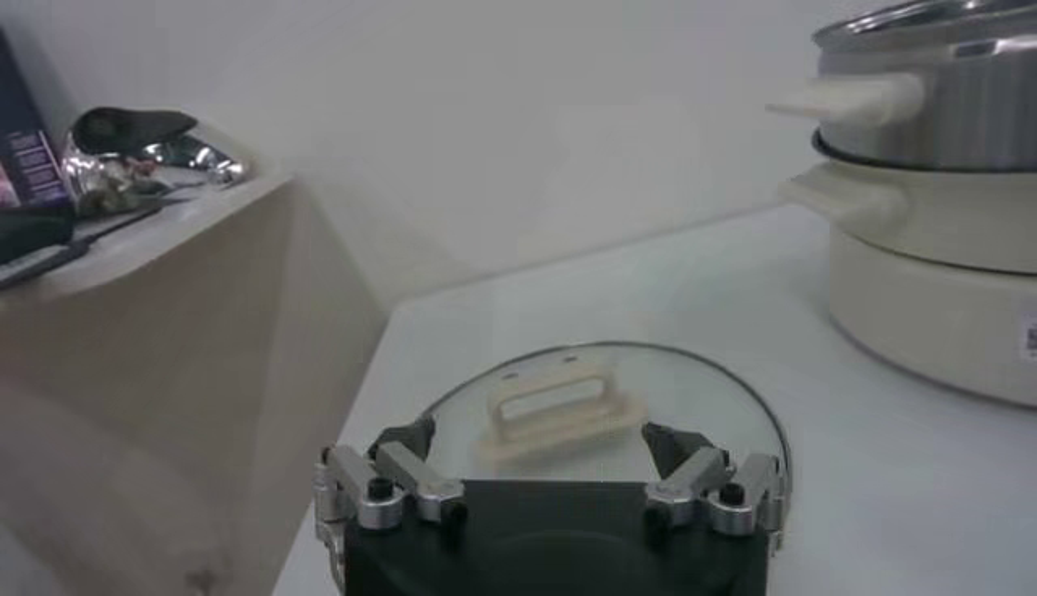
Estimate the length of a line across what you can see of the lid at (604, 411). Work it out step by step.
Actual size ~ 26.7 cm
Endpoints: (426, 411), (772, 411)
Apparent size = 772 - 426 = 346 px
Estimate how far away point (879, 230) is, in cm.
32.6
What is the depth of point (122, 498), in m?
0.85
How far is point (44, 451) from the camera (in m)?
0.80
